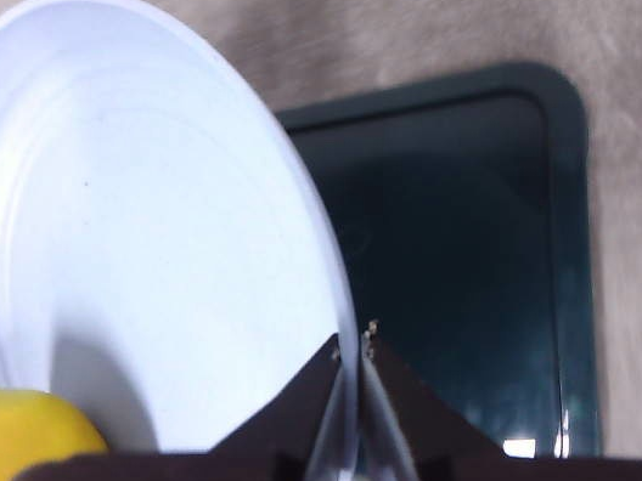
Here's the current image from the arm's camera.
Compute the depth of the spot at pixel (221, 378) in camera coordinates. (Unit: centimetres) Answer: approx. 18.0 cm
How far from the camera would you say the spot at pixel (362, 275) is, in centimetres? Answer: approx. 23.8 cm
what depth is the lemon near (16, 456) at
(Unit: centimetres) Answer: approx. 19.6 cm
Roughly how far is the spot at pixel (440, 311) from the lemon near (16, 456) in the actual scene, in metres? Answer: approx. 0.162 m
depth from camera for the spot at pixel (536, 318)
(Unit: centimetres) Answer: approx. 20.1 cm
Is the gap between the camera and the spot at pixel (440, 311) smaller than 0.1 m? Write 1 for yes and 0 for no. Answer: 0
